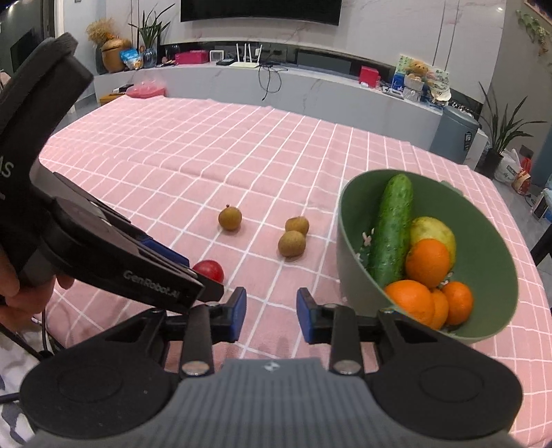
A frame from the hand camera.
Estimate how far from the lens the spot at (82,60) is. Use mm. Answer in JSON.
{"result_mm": 1629}
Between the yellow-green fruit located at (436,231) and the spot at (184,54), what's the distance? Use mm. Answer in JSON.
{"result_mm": 2210}
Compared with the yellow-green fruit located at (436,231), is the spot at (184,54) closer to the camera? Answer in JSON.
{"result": false}
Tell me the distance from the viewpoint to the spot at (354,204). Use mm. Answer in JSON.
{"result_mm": 244}
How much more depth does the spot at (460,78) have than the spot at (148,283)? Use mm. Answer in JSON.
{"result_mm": 1118}
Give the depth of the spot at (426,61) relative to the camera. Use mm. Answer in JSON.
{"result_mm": 1268}
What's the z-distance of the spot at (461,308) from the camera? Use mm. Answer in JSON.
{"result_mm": 184}
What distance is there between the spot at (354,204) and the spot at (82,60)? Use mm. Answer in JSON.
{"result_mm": 2996}
